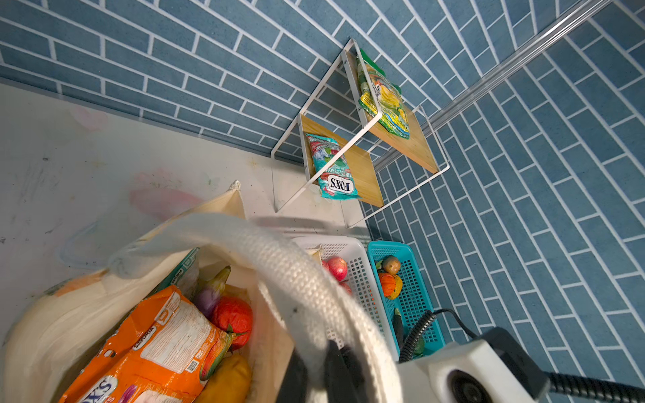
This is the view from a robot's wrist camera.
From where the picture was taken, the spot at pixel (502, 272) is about 63.0 centimetres away.
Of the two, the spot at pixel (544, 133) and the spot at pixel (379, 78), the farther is the spot at pixel (544, 133).
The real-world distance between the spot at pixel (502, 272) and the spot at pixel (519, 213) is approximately 15.8 centimetres.
